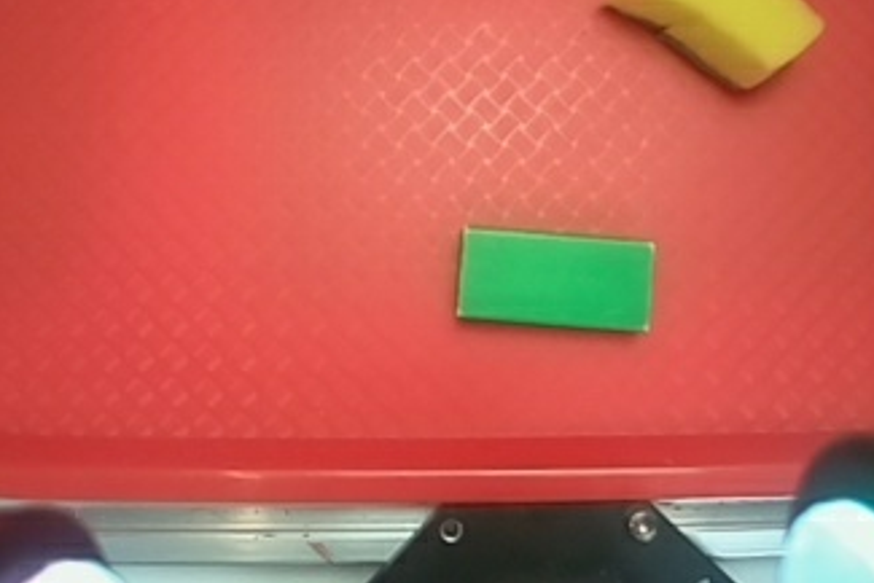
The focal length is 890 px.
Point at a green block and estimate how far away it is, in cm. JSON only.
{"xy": [558, 280], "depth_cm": 28.3}
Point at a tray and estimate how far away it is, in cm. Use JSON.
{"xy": [138, 135], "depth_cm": 29.8}
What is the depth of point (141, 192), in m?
0.296
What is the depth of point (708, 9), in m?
0.280
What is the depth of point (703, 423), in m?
0.292
